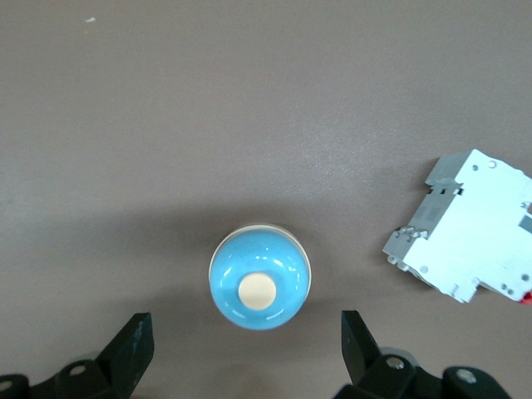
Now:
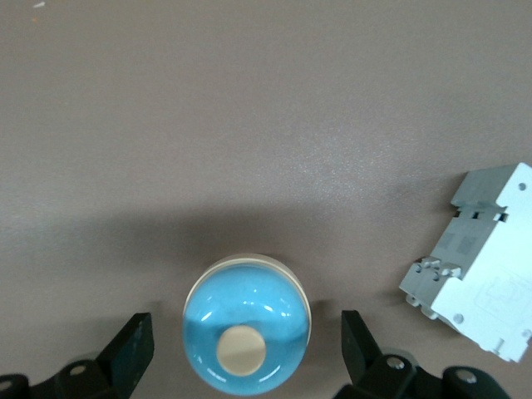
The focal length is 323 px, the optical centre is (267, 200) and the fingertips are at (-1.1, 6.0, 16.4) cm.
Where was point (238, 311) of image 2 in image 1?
[255, 263]
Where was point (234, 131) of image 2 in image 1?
[249, 124]
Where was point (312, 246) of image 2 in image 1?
[311, 217]
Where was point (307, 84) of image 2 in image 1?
[309, 85]
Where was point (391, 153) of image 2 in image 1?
[377, 141]
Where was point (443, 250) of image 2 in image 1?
[417, 220]
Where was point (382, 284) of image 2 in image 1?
[369, 248]
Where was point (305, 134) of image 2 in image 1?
[307, 126]
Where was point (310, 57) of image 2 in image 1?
[311, 62]
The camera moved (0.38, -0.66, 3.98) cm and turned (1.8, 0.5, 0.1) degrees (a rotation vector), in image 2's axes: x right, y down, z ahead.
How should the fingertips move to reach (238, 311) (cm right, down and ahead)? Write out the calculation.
Match in image 1: (255, 263)
Lens distortion: small
Corrected for the turn = (255, 263) rotated by (-1.8, -0.5, -0.1) degrees = (252, 274)
Disparity in y = 274 - 311 = -37 px
Pixels from centre = 274 - 200 = 74 px
Depth = (focal length × move down - pixels from centre × move ahead) / disparity = (323 × (-0.66) - 74 × 3.98) / (-37) = (-213.18 - 294.52) / (-37) = -507.7 / (-37) = 13.7 cm
Right of the camera = (x - centre x) × depth / focal length = (238 - 267) × 13.7 / 323 = -1.2 cm
Down from the camera = (y - centre y) × depth / focal length = (311 - 200) × 13.7 / 323 = 4.7 cm
Offset = (right, down, depth) - fingertips = (-1.2, 4.7, 13.7) - (-1.1, 6.0, 16.4) = (-0.1, -1.3, -2.7) cm
Between the fingers? maybe
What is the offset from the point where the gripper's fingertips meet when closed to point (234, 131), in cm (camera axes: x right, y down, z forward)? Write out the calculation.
Match in image 1: (249, 124)
Lens distortion: small
Corrected for the turn = (249, 124) rotated by (-1.8, -0.5, -0.1) degrees = (246, 135)
Disparity in x = 246 - 234 = 12 px
Pixels from centre = 246 - 267 = -21 px
Depth = (focal length × move right - pixels from centre × move ahead) / disparity = (323 × 0.38 - (-21) × 3.98) / 12 = (122.74 - (-83.58)) / 12 = 206.32 / 12 = 17.2 cm
Right of the camera = (x - centre x) × depth / focal length = (234 - 267) × 17.2 / 323 = -1.8 cm
Down from the camera = (y - centre y) × depth / focal length = (131 - 200) × 17.2 / 323 = -3.7 cm
Offset = (right, down, depth) - fingertips = (-1.8, -3.7, 17.2) - (-1.1, 6.0, 16.4) = (-0.7, -9.7, 0.8) cm
Between the fingers? no
